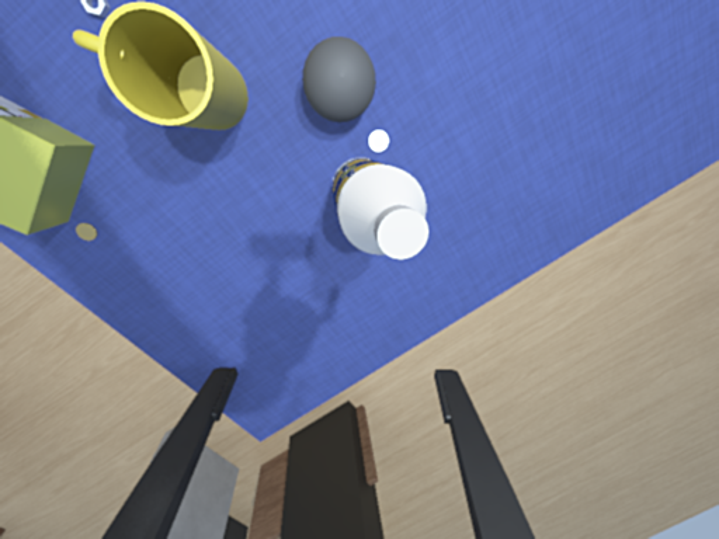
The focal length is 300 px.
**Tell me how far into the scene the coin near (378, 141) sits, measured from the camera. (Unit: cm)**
33.1 cm

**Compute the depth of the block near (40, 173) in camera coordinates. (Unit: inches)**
10.2 in

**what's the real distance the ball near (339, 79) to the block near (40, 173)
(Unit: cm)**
26.6 cm

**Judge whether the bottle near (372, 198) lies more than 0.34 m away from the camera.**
Nope

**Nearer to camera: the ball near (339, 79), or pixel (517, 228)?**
The ball near (339, 79)

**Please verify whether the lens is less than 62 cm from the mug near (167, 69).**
Yep

